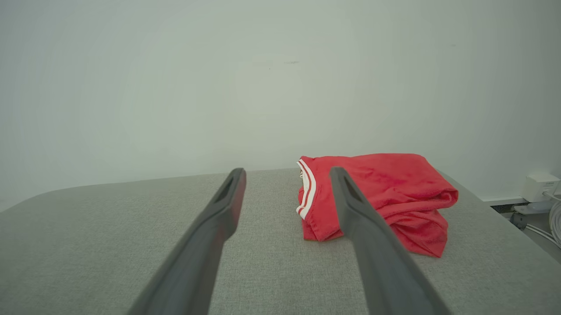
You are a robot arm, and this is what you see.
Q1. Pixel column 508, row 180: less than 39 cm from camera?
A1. No.

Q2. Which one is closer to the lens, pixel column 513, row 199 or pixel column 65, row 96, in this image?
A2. pixel column 65, row 96

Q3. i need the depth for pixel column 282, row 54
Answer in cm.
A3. 53.5

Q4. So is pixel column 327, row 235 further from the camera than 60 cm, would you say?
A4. No.

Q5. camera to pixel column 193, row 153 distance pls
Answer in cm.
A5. 62.9

